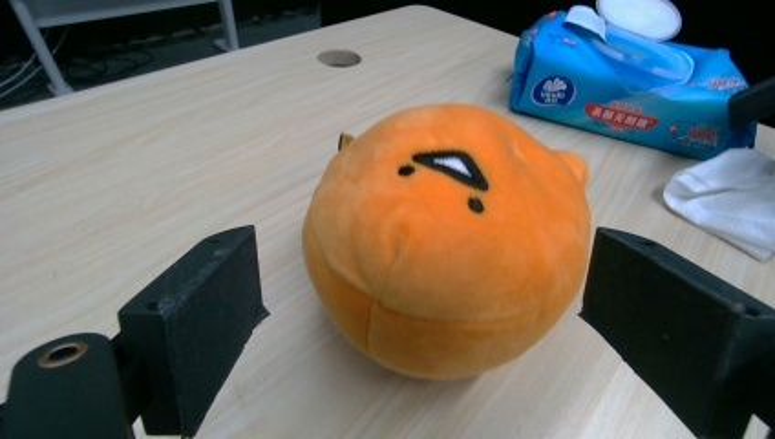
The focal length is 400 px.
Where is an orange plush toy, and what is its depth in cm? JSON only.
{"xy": [445, 235], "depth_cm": 12.6}
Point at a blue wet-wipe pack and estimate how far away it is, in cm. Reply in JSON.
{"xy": [631, 86], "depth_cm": 33.3}
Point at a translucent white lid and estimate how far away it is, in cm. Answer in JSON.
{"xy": [647, 17], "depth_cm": 40.8}
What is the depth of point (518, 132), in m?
0.18
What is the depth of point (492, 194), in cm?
13.8
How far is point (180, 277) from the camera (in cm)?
7.1
